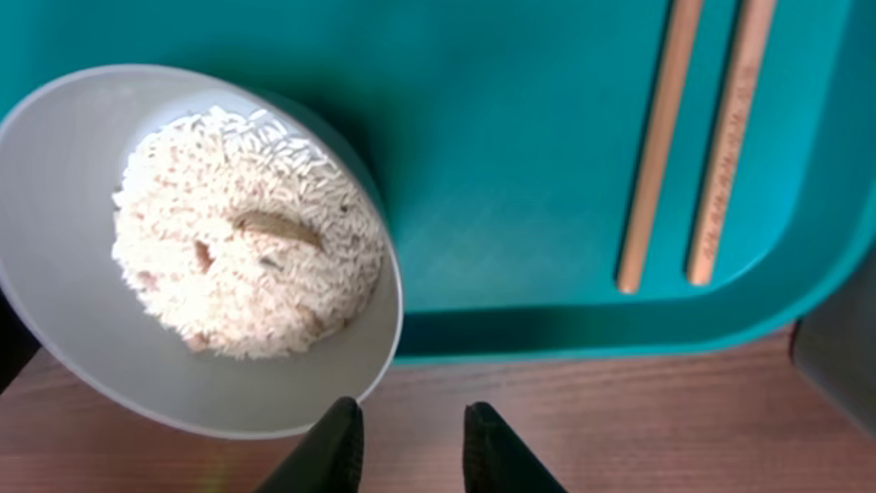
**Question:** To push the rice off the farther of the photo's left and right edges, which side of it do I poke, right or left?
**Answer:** Left

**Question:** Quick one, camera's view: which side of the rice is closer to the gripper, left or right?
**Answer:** Right

